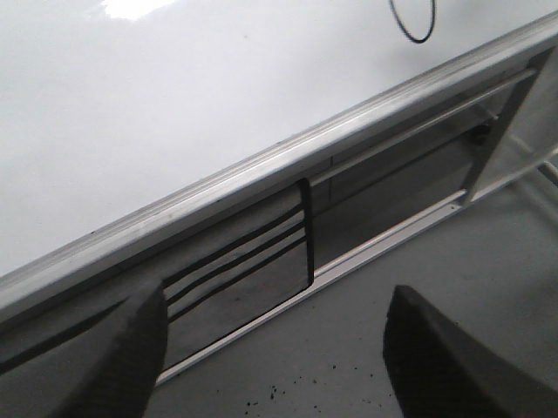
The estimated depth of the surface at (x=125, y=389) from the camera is 86 mm.
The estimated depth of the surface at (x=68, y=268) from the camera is 280 mm.
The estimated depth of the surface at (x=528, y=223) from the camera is 1169 mm.
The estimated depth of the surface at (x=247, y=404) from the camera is 986 mm.
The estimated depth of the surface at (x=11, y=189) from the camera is 256 mm.
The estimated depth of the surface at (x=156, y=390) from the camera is 1019 mm.
